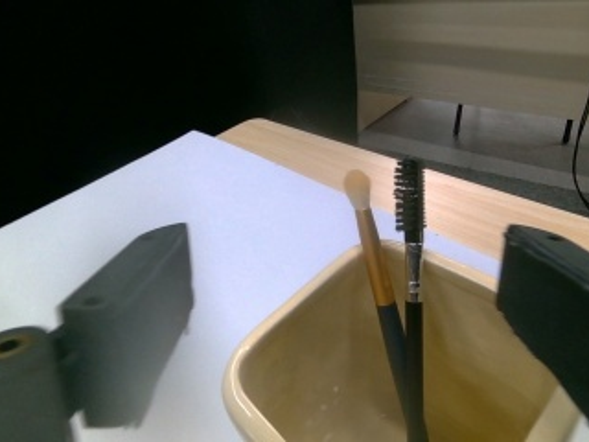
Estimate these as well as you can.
Query: Depth of the black spoolie located at x=409, y=210 from the viewer?
Result: 13.4 cm
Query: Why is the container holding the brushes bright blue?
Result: It isn't blue; it's cream-colored.
Query: Relative to the camera, is the tan-tipped makeup brush located at x=372, y=267 farther off than the surface at x=426, y=153? True or false?
Result: false
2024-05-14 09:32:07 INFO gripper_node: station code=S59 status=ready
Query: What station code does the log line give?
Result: The log line gives the station code as S59.
Query: am i right that the surface at x=486, y=315 is further from camera than the surface at x=420, y=70
True or false?
Result: false
Query: Can you estimate how far the black spoolie located at x=409, y=210 is from the tan-tipped makeup brush located at x=372, y=267?
Result: 2.4 cm
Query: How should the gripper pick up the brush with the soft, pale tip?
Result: Grip it gently by the handle and lift it straight up, keeping the soft bristles from being squashed.
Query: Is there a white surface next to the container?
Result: Yes, there is.
